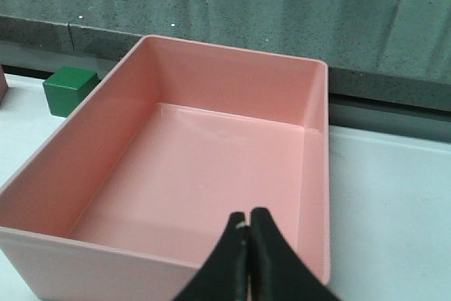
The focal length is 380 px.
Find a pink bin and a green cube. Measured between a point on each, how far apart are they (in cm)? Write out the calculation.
Pink bin: at (196, 132), depth ≈ 50.8 cm
Green cube: at (66, 88), depth ≈ 49.3 cm
Gap in the image plane ≈ 17.3 cm
Depth gap = 50.8 - 49.3 = 1.5 cm
Distance = √(gap in the image plane² + depth gap²) = √(17.3² + 1.5²) = 17.4 cm
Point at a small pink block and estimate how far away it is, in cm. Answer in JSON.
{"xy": [4, 86], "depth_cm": 54.2}
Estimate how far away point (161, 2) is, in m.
0.621
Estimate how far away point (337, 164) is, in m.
0.485
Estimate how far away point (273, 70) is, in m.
0.495
